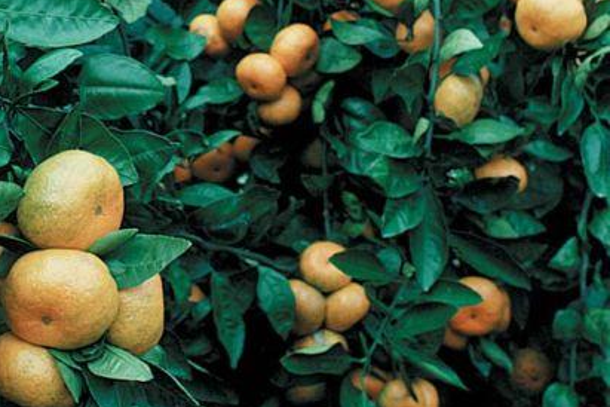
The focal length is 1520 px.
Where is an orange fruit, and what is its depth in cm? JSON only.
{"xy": [60, 299], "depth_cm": 87.6}
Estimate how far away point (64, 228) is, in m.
0.904
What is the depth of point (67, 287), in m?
0.880
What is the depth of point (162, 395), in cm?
98.0
